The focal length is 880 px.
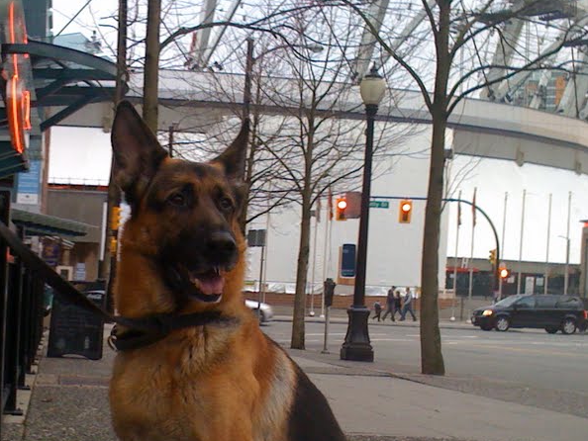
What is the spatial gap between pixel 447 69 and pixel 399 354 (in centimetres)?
1046

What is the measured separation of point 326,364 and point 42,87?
11096 millimetres

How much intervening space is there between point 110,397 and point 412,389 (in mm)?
10395

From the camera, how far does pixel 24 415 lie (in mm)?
7817

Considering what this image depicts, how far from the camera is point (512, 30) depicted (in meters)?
18.8

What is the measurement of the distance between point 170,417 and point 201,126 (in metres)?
25.5

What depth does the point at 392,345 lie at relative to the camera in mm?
28699

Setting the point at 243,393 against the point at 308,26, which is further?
the point at 308,26

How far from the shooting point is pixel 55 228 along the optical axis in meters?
23.8

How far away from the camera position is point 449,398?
39.0ft

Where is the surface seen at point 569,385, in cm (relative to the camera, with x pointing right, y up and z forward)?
(529, -317, 1713)

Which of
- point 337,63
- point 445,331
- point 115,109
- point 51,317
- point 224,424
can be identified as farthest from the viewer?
point 445,331

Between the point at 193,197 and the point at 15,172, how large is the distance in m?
21.9

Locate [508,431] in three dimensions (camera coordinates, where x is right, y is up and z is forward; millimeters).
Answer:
(2188, -2162, 9056)

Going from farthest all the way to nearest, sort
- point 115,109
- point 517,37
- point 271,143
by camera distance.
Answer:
point 271,143
point 517,37
point 115,109

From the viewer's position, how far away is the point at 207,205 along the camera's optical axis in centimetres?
340

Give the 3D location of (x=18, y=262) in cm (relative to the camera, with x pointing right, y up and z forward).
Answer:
(-236, -36, 746)

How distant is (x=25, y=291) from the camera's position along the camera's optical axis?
925 centimetres

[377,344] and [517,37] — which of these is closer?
[517,37]

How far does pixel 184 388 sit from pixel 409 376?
12.9 meters

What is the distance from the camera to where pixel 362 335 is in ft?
62.2

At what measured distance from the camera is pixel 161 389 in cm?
286
